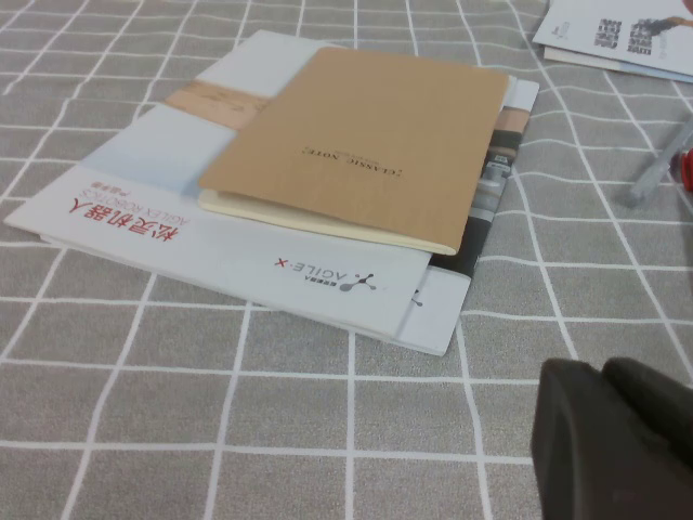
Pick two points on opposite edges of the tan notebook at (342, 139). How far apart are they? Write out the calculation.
Actual size ≈ 14.3 cm
Edges: (247, 123), (482, 164)
Size in pixels = √((482 - 247)² + (164 - 123)²) = 239 px
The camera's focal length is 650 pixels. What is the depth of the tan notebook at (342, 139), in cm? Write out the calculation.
Depth = focal length · actual size / size in pixels = 650 · 14.3 / 239 = 38.9 cm
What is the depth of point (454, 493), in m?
0.235
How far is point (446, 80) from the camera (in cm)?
46.0
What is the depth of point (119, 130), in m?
0.421
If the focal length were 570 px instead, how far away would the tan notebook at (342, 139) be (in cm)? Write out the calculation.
Depth = focal length · actual size / size in pixels = 570 · 14.3 / 239 = 34.1 cm
